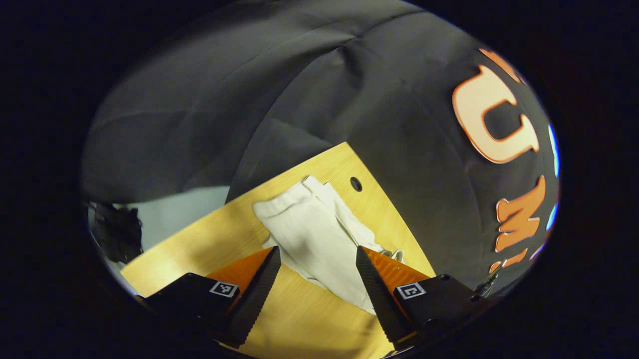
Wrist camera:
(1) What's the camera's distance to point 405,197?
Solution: approximately 56.7 cm
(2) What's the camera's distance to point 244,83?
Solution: approximately 32.1 cm
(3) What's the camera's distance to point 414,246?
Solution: approximately 59.0 cm
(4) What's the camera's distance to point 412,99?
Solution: approximately 37.8 cm
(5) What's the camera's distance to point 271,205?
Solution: approximately 29.2 cm
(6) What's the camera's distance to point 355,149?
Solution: approximately 61.7 cm
